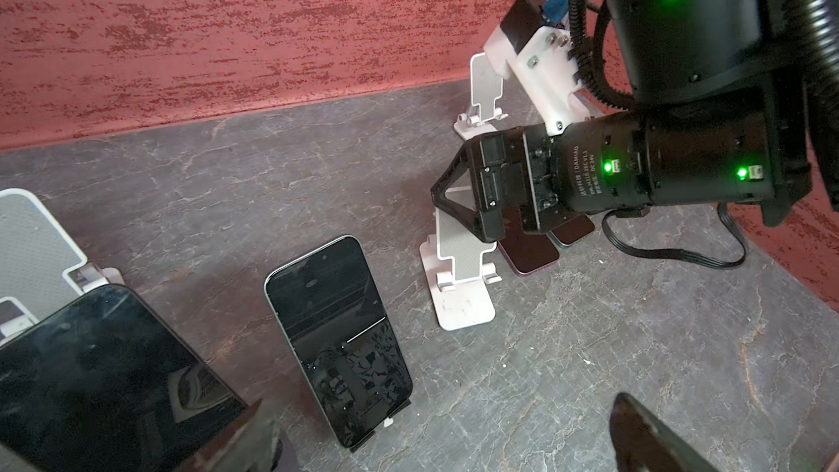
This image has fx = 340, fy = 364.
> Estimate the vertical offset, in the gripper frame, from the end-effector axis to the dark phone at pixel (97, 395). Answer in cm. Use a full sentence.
In the tool frame, the vertical correction needed to align with the dark phone at pixel (97, 395) is 6.4cm down.
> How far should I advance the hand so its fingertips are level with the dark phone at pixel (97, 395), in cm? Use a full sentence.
Along where the gripper points, the separation between its tips and the dark phone at pixel (97, 395) is 5.3cm.
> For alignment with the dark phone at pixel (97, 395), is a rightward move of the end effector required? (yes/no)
no
